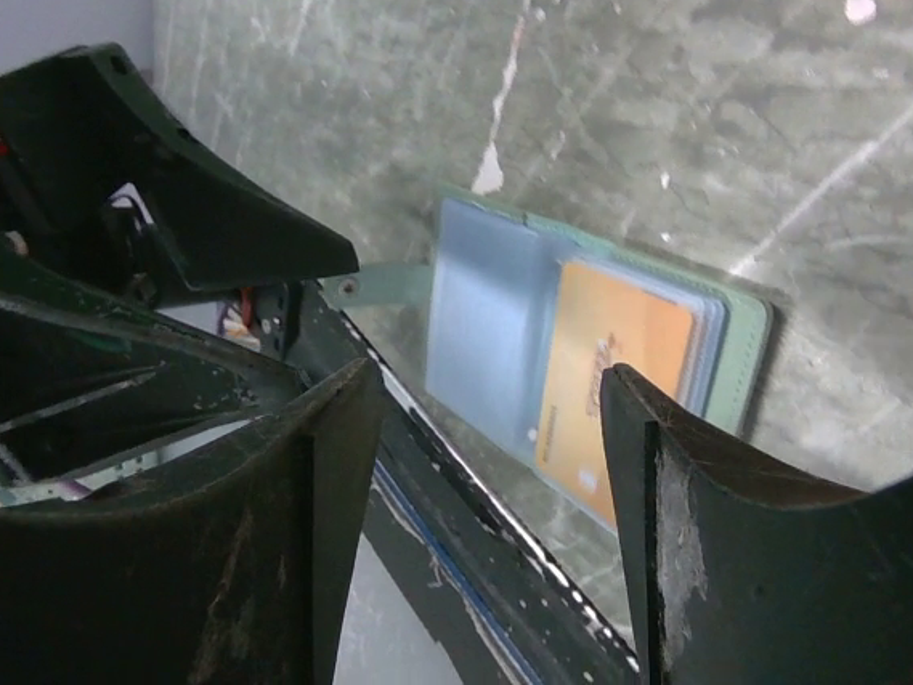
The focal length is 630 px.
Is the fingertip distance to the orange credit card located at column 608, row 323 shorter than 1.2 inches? no
